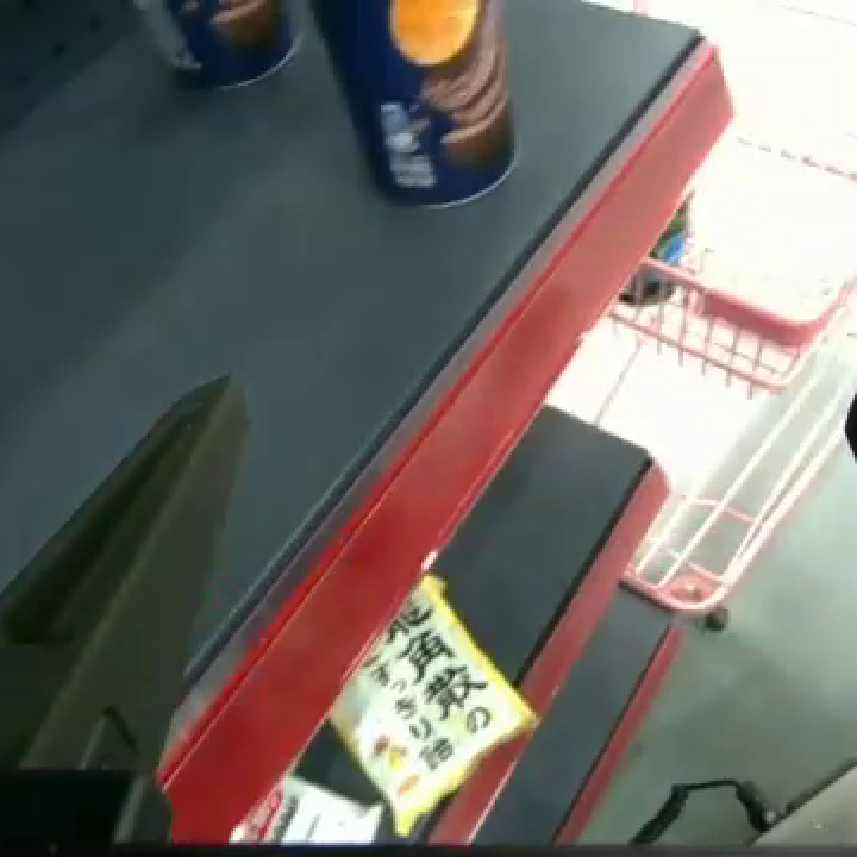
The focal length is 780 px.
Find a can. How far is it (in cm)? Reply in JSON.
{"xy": [417, 48], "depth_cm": 26.3}
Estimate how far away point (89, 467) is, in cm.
27.7
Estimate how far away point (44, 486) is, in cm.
27.6
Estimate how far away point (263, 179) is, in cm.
34.6
